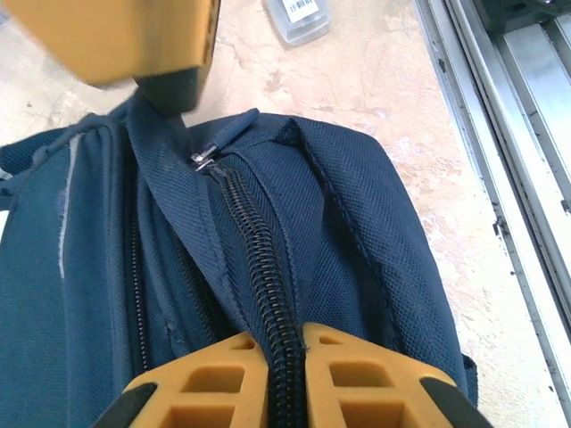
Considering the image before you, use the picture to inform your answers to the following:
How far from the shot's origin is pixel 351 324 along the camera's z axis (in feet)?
0.349

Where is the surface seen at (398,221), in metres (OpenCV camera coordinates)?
(0.035, 0.002, 0.107)

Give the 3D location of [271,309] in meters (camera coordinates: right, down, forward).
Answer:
(-0.002, 0.022, 0.079)

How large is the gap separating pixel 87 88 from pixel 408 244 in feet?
1.429

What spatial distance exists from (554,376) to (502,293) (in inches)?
1.67

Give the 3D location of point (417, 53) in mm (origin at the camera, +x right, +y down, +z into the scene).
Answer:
(102, -120, 260)

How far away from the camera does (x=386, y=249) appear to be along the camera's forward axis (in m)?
0.102

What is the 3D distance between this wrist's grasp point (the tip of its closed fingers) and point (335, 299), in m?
0.022

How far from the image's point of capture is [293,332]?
0.076 metres

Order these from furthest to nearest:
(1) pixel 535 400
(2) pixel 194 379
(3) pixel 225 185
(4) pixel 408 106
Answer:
1. (4) pixel 408 106
2. (1) pixel 535 400
3. (3) pixel 225 185
4. (2) pixel 194 379

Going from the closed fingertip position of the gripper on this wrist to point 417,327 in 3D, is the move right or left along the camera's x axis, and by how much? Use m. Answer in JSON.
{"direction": "right", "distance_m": 0.034}

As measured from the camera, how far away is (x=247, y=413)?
0.055 m

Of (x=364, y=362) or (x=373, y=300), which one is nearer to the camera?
(x=364, y=362)

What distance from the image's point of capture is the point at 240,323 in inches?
3.34

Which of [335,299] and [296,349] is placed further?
[335,299]

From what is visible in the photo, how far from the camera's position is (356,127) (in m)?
0.257

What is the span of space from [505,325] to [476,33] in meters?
0.200

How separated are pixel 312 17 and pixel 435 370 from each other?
0.298 meters

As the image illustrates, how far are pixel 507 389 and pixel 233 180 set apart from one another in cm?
17.2

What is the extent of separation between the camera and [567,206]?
0.190 meters

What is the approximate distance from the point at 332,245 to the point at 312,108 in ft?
0.624

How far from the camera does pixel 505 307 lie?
18.4 centimetres

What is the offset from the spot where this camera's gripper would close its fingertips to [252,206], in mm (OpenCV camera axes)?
(-10, -37, 4)

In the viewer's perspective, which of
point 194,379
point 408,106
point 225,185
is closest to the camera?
point 194,379

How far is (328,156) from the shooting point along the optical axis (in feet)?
0.374

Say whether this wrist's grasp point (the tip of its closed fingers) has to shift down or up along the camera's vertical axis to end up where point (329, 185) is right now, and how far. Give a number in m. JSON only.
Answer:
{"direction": "up", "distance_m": 0.044}

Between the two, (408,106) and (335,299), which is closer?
(335,299)
